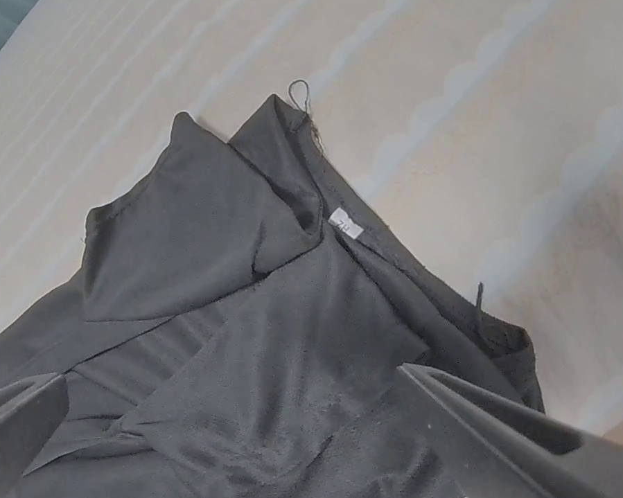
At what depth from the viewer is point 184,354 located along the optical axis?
0.195 m

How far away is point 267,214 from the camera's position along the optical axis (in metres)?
0.202

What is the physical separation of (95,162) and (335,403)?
1.000ft

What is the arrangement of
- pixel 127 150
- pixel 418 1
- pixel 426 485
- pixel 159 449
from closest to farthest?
1. pixel 426 485
2. pixel 159 449
3. pixel 418 1
4. pixel 127 150

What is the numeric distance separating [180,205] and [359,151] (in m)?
0.123

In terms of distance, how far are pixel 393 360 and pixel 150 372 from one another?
14.2cm

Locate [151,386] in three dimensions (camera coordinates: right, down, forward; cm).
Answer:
(-9.2, 8.6, 19.7)

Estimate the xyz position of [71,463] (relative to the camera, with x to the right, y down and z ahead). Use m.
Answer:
(-0.164, 0.166, 0.208)

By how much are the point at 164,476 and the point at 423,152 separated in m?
0.220

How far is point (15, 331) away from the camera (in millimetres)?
270

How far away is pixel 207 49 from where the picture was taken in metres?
0.274

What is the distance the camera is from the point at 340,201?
0.192 meters

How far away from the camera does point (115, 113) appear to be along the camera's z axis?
312 millimetres

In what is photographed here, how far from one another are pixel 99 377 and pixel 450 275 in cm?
22.6

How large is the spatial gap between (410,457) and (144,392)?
15.1cm

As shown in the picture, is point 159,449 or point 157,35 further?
point 157,35

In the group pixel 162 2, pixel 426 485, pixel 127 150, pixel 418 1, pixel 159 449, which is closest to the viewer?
pixel 426 485

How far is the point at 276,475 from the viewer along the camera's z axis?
0.149m

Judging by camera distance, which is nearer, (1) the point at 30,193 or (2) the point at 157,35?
(2) the point at 157,35

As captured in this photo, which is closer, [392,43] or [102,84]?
[392,43]

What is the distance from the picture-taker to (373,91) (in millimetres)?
201

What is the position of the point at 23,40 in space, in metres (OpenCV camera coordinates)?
(-0.791, -0.583, 0.690)

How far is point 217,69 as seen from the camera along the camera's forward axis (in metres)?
0.261
